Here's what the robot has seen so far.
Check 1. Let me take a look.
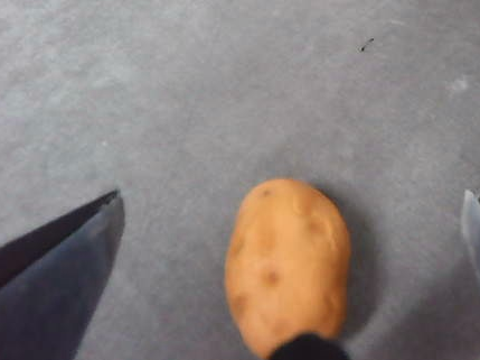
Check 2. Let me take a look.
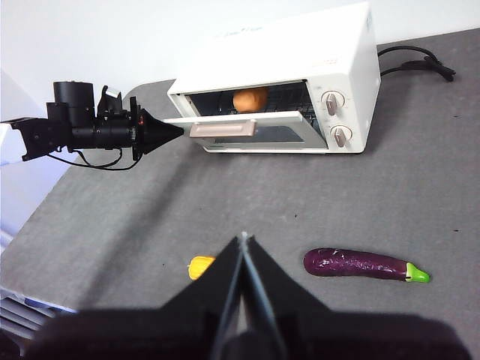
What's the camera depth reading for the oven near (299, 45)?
587 mm
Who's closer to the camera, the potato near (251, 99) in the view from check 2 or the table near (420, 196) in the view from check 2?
the table
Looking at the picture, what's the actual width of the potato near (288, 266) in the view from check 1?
62 mm
